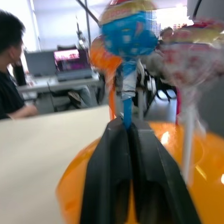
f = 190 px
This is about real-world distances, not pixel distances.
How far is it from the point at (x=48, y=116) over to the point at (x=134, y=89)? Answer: 736 mm.
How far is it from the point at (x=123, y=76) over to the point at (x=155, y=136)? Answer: 43 mm.
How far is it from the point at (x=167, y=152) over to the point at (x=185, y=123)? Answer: 64 mm.
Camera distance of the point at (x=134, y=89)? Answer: 101 mm.
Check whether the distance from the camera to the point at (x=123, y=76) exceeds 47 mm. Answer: Yes.
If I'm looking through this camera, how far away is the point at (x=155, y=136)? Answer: 76 mm.
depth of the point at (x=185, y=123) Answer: 125 mm.
